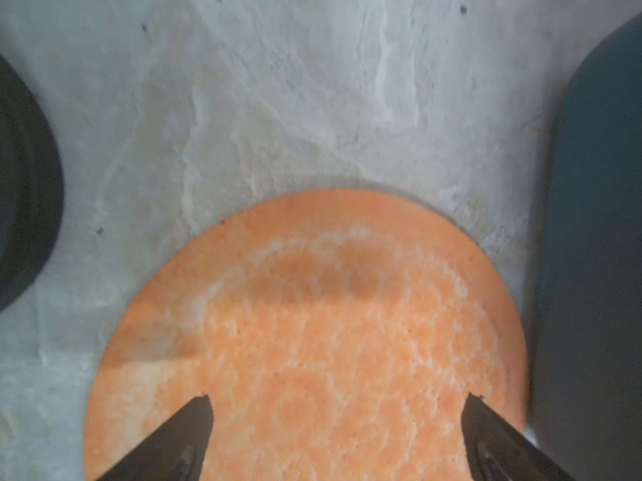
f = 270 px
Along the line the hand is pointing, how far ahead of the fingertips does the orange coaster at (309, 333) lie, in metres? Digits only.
0.026

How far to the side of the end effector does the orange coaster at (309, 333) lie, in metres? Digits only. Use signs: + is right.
-0.014

